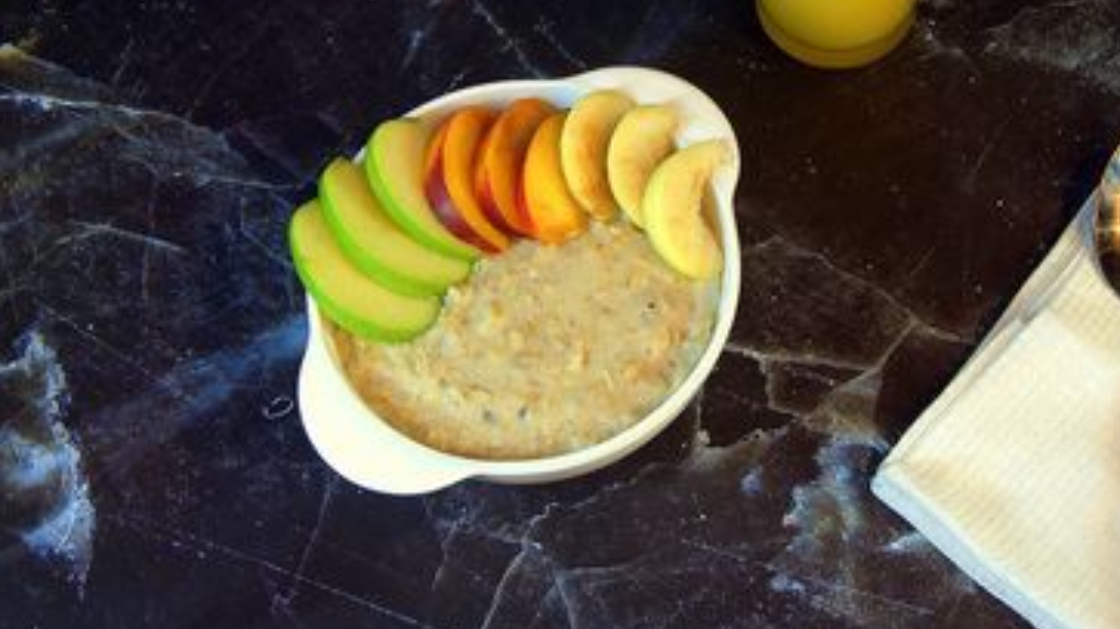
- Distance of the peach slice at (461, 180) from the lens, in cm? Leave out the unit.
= 96.2
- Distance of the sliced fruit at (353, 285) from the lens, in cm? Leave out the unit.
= 95.9
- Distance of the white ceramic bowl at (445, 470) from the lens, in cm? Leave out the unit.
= 93.4
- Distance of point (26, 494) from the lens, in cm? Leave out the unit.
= 99.6
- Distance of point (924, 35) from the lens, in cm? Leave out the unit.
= 103.9
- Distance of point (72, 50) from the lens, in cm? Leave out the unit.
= 106.5
